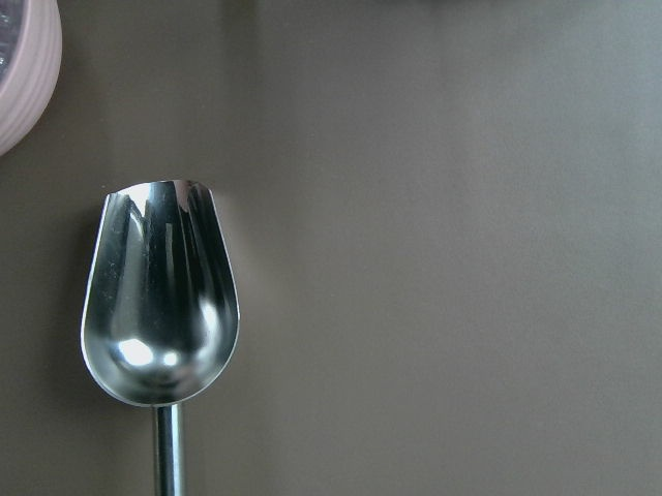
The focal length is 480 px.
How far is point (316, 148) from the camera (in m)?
0.331
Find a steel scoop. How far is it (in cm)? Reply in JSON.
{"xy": [159, 328], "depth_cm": 30.2}
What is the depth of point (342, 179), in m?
0.331
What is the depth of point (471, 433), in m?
0.329
